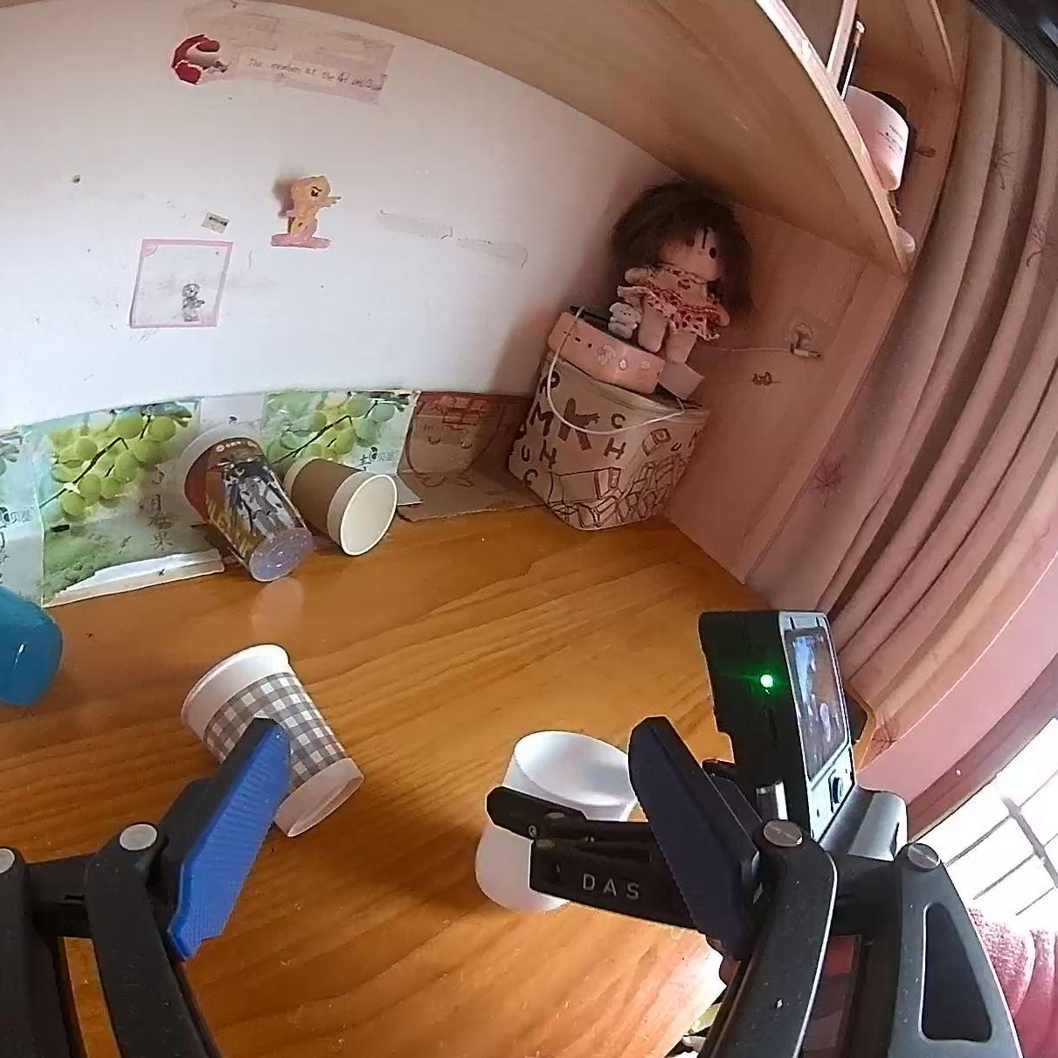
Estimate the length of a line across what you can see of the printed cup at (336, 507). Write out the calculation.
True size ≈ 6.0 cm
Edges: (329, 536), (346, 466)
Size in pixels = √((346 - 329)² + (536 - 466)²) = 72 px
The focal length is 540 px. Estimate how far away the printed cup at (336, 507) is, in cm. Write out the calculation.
Distance = focal length · true size / size in pixels = 540 · 6.0 / 72 = 45.0 cm
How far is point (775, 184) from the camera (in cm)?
35.4
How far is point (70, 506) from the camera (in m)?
0.38
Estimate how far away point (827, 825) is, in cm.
12.2
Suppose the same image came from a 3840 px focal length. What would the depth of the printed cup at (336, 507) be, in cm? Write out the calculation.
Distance = focal length · true size / size in pixels = 3840 · 6.0 / 72 = 320.0 cm
